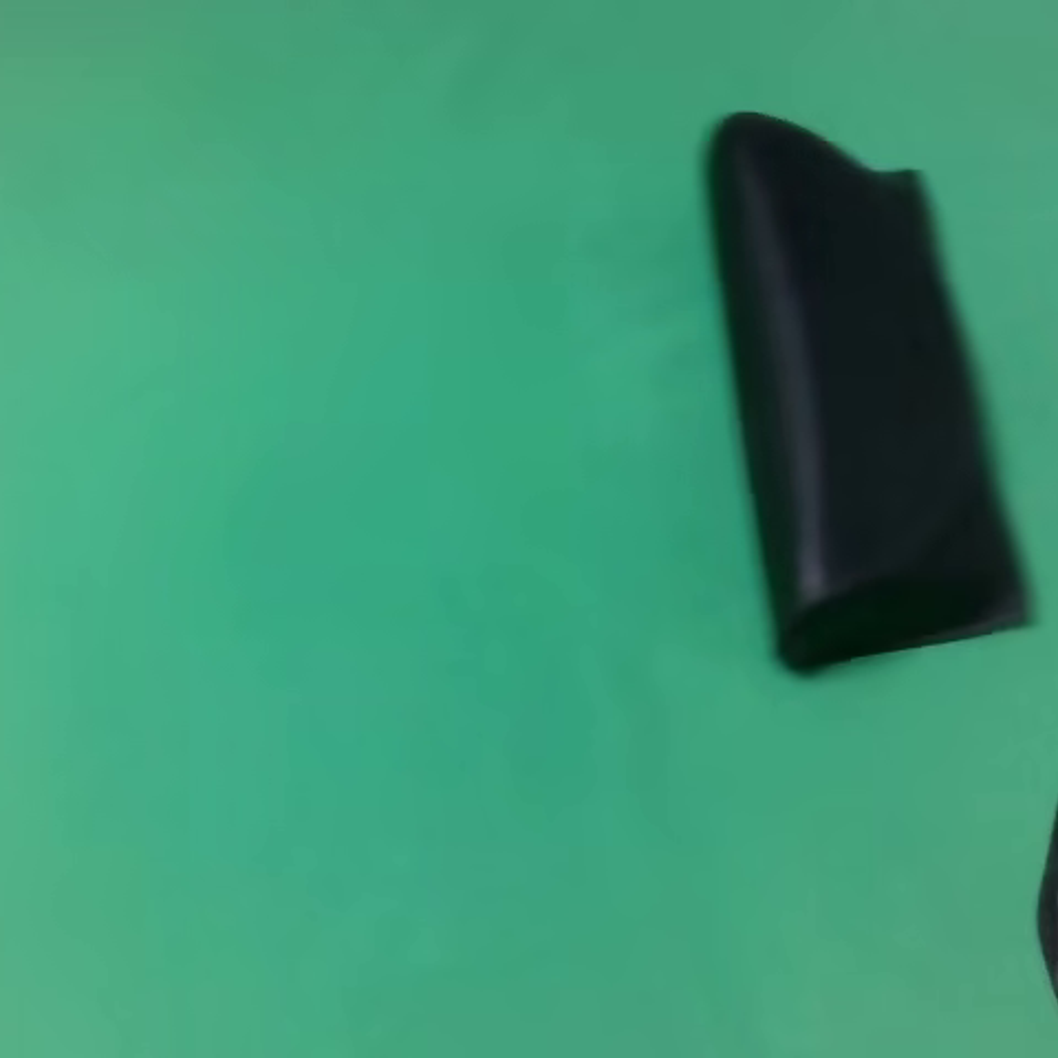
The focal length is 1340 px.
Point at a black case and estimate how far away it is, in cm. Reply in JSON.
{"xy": [858, 397], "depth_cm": 35.0}
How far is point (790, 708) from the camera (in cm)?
35.2
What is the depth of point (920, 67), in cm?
45.5
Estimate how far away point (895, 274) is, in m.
0.367
